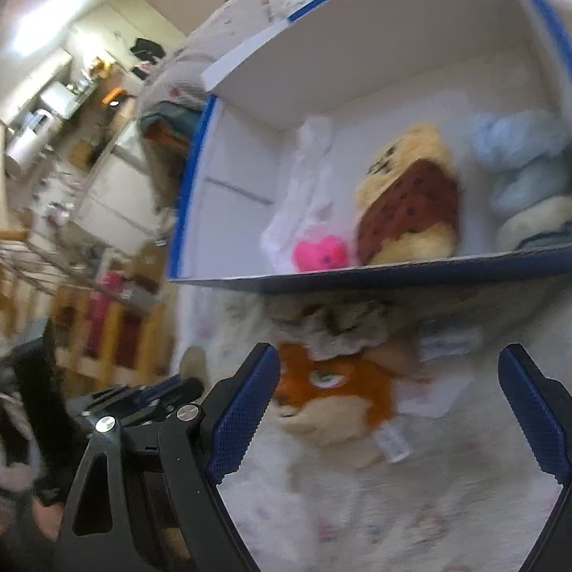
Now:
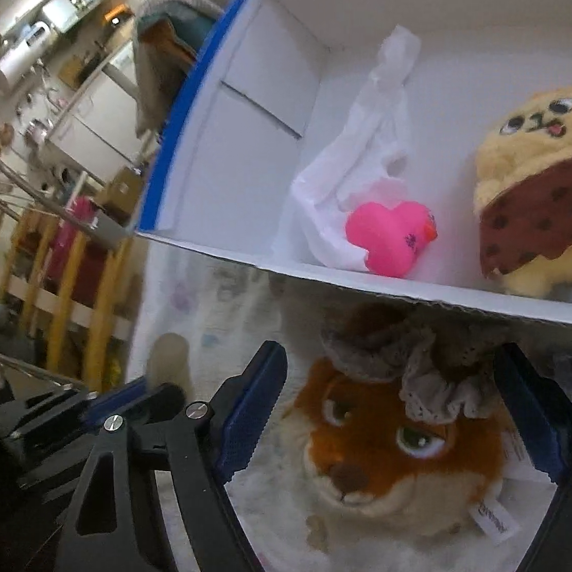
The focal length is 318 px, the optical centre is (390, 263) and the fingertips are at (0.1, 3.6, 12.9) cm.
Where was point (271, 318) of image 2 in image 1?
[263, 329]
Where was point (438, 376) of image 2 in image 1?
[327, 332]
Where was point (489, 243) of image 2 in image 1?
[357, 250]
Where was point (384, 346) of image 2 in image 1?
[301, 320]
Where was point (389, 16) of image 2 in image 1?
[311, 101]
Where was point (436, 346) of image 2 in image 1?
[330, 316]
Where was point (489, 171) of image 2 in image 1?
[358, 205]
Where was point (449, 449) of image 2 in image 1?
[346, 382]
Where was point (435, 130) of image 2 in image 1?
[346, 183]
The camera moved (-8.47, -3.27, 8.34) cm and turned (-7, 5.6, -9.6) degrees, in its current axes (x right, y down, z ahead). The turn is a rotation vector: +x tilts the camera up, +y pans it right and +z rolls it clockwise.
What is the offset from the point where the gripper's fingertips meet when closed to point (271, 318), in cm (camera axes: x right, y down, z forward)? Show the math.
Match in image 1: (263, 329)
Lens distortion: too large to triangulate
Depth by eye ≈ 21.3 cm
Right of the camera ≈ -8.5 cm
Down from the camera ≈ 4.0 cm
Offset = (right, down, depth) - fingertips = (-8.5, 4.0, 21.3) - (0.1, 3.6, 12.9) = (-8.6, 0.4, 8.4) cm
Would closing now pinch that exact spot? no
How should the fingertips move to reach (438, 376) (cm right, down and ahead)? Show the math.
Match in image 1: (327, 332)
Lens distortion: small
Without the rotation = (327, 332) rotated by (7, -5.6, 9.6) degrees = (288, 279)
Disparity in x = 288 - 438 = -150 px
Pixels from centre = 288 - 390 = -102 px
Depth = (focal length · move right - pixels from centre · move ahead) / disparity = (318 · (-8.47) - (-102) · 8.34) / (-150) = (-2693.46 - (-850.68)) / (-150) = -1842.78 / (-150) = 12.3 cm
Right of the camera ≈ 2.0 cm
Down from the camera ≈ 4.6 cm
Offset = (right, down, depth) - fingertips = (2.0, 4.6, 12.3) - (0.1, 3.6, 12.9) = (1.9, 1.0, -0.6) cm
Would closing now pinch that exact spot? yes
